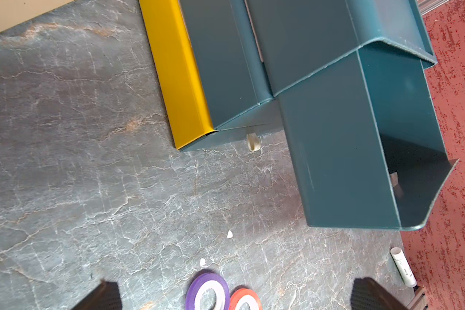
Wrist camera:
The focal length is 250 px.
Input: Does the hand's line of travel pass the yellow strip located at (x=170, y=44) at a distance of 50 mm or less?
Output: No.
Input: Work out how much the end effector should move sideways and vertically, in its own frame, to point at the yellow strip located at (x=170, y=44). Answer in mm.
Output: Left 68 mm; up 67 mm.
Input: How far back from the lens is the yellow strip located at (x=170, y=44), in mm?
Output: Approximately 254 mm.
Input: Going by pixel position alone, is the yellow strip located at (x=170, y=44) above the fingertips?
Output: Yes.
